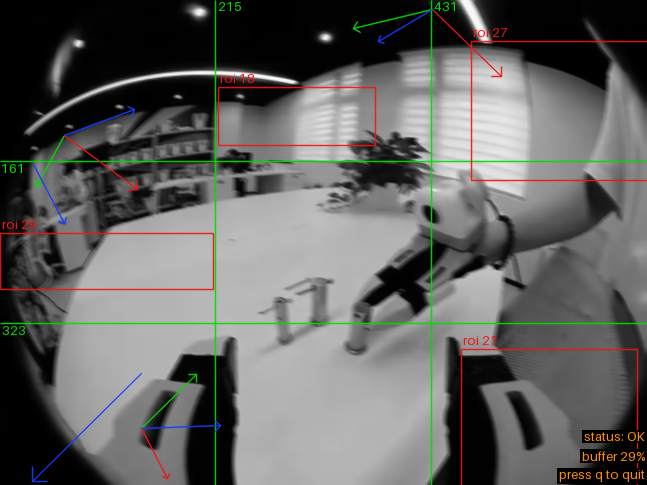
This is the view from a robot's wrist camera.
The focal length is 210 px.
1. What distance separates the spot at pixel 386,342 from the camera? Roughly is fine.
Around 25 cm.
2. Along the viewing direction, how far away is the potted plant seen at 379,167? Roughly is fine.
Around 83 cm.
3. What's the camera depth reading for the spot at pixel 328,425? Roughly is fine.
Around 14 cm.
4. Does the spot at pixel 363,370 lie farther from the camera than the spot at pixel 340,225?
No.
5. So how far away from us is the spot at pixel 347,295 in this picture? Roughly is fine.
Around 34 cm.
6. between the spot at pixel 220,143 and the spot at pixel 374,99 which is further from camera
The spot at pixel 220,143.
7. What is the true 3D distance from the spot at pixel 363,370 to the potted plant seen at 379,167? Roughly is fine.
Around 79 cm.
